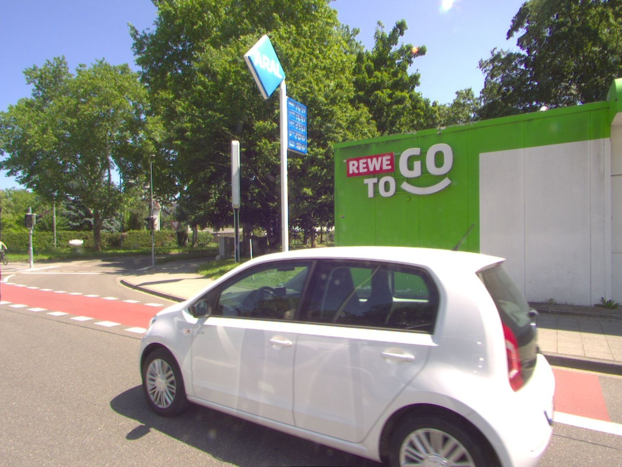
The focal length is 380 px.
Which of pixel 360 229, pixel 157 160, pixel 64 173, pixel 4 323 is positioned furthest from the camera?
pixel 157 160

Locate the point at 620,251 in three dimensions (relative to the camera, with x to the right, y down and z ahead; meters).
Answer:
(5.87, 0.33, 7.22)

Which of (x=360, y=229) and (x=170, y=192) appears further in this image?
(x=170, y=192)

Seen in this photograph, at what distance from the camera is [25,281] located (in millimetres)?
14803

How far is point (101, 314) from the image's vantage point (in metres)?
8.20

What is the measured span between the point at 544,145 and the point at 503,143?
2.46 ft

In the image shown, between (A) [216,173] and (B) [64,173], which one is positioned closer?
(A) [216,173]

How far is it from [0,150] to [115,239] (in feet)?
80.5

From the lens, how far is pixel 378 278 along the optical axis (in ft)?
9.82

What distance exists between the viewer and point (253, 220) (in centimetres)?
2738

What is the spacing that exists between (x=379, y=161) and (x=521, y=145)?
10.1 ft

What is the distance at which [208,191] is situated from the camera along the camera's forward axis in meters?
22.7

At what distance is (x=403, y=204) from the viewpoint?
926cm

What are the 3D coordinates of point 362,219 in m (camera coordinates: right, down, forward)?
(1.34, -0.34, 9.86)

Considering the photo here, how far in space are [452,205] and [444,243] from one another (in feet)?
2.78

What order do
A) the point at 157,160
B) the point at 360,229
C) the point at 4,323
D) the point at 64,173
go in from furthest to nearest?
the point at 157,160
the point at 64,173
the point at 360,229
the point at 4,323

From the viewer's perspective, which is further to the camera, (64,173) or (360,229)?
(64,173)

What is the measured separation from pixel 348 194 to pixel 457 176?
2752mm

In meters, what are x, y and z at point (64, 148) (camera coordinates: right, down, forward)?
(-22.83, -7.51, 35.54)

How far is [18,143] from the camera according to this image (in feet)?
117

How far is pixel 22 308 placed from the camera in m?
8.87

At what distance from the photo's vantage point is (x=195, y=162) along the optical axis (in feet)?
72.5

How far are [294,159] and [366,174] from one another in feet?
24.9
